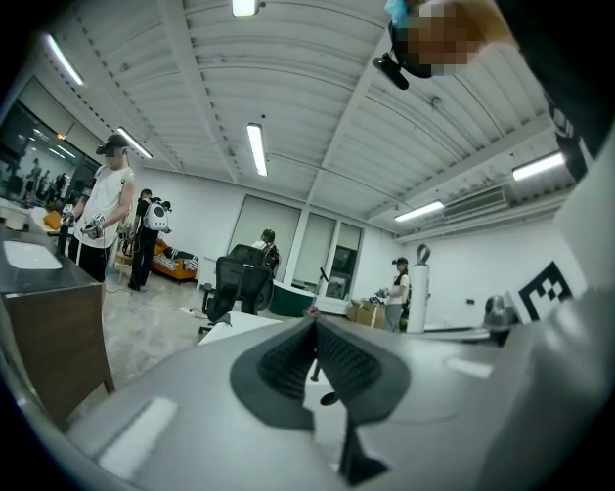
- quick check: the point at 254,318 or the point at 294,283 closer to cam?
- the point at 254,318
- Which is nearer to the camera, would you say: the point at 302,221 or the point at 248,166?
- the point at 248,166
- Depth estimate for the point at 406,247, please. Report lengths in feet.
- 12.9 feet
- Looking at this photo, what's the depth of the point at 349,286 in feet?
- 12.6 feet
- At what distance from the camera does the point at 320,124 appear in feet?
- 5.1 feet
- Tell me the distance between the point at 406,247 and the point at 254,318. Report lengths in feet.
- 14.6 feet
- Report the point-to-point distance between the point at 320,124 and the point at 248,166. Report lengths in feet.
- 6.2 feet
